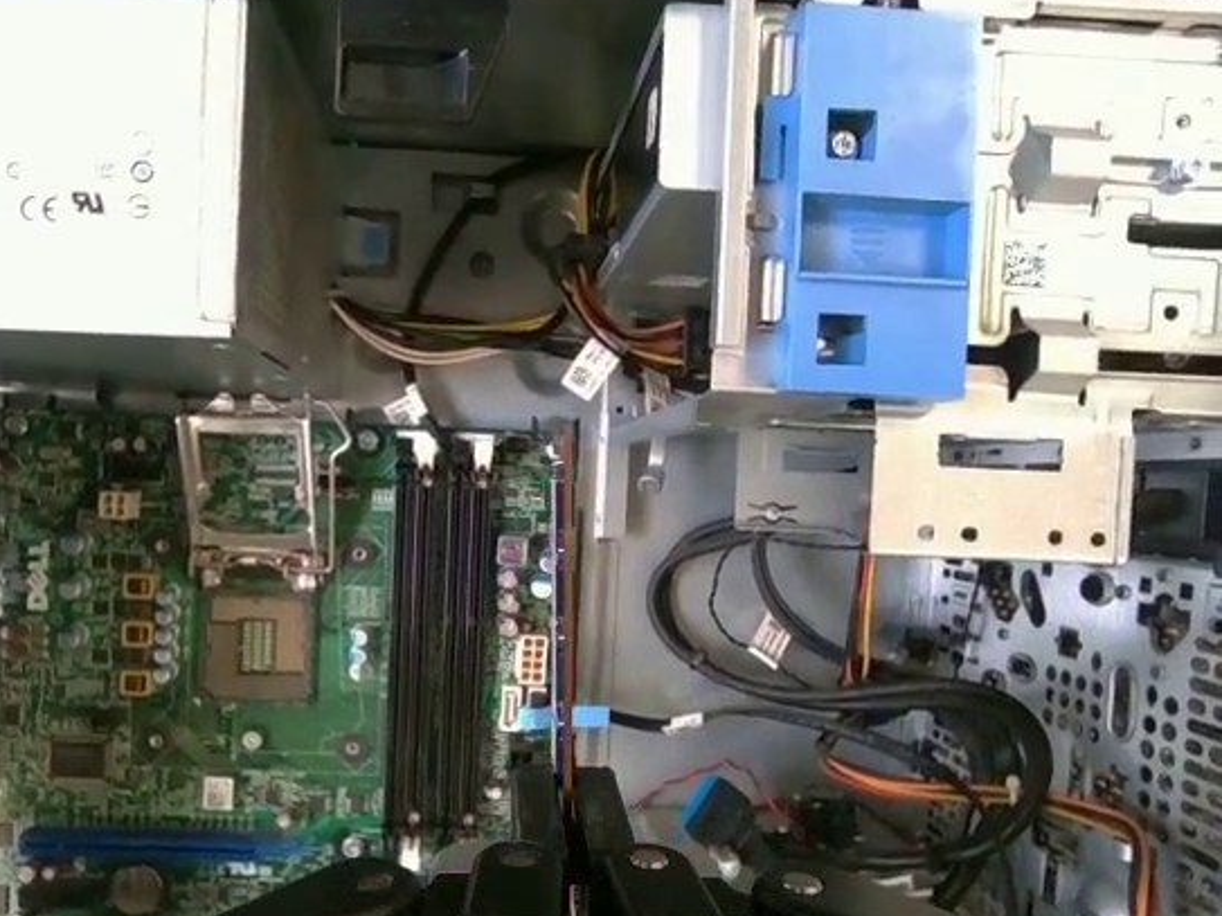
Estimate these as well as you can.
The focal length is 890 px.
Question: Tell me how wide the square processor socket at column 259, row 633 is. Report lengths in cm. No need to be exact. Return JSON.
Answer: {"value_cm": 4}

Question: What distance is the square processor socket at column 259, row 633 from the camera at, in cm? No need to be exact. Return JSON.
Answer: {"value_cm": 34}

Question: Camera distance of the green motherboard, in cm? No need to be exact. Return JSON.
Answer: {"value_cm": 34}

